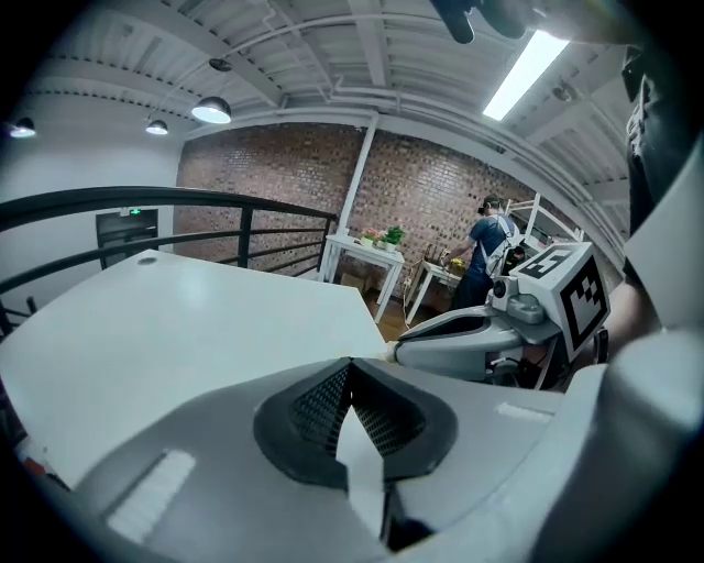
<question>Guess how far point (345, 167) is from the lens. (Unit: m)</question>
<answer>Roughly 2.18 m.</answer>
<question>Judging from the image, how far is point (319, 148) from the person at pixel (484, 254), in m?</question>
<answer>Roughly 2.63 m.</answer>
<question>How far back is point (422, 202) relative to the person at pixel (484, 254), as seen by the camera, in m?</question>
<answer>Roughly 0.89 m.</answer>
<question>Of point (391, 308) and point (256, 272), which one is farther from the camera?</question>
<answer>Point (391, 308).</answer>
<question>If I'm looking through this camera, how far away is point (306, 197), in m?</question>
<answer>Roughly 2.43 m.</answer>
<question>Give the depth of point (274, 162) relative to the camera. (Unit: m)</question>
<answer>Roughly 2.37 m.</answer>
